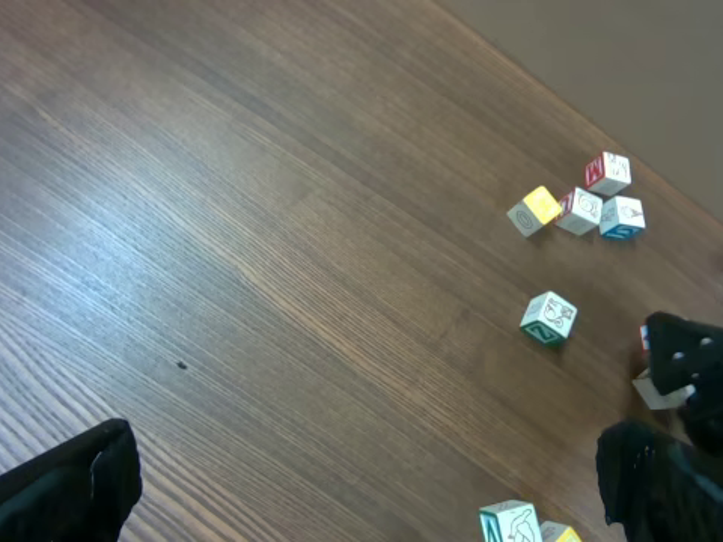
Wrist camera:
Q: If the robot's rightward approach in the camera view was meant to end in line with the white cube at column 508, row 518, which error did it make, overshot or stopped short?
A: Stopped short
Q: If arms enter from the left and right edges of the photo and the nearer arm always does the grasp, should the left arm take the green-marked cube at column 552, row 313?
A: No
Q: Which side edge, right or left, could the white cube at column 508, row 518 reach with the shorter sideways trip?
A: Right
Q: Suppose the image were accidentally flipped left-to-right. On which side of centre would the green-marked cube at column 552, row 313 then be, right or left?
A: Left
